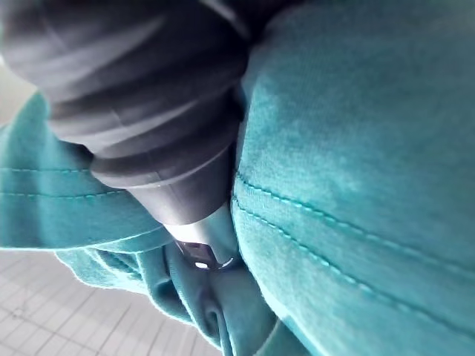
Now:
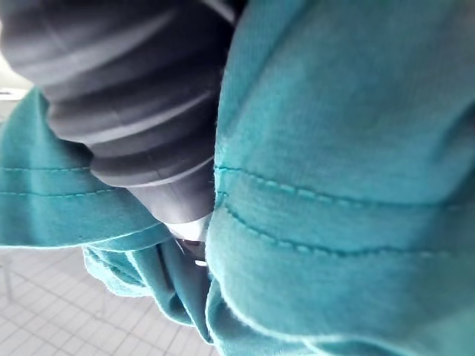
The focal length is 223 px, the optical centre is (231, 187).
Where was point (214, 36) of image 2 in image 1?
on the gripper
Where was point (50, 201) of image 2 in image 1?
moved
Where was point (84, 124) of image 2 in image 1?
moved
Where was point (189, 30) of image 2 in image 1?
on the gripper
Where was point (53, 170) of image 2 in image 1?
moved
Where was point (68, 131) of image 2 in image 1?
moved
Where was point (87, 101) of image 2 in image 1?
on the gripper
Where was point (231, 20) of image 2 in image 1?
on the gripper
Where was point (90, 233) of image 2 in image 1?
on the gripper
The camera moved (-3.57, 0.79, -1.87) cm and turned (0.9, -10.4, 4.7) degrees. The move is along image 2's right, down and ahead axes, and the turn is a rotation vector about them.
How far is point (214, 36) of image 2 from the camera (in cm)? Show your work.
Same point in image 1: it moves with the camera, so can't triangulate
Estimated depth ≈ 6.5 cm
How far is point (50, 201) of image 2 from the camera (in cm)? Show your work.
Same point in image 1: it moved, so can't triangulate
Estimated depth ≈ 7.1 cm
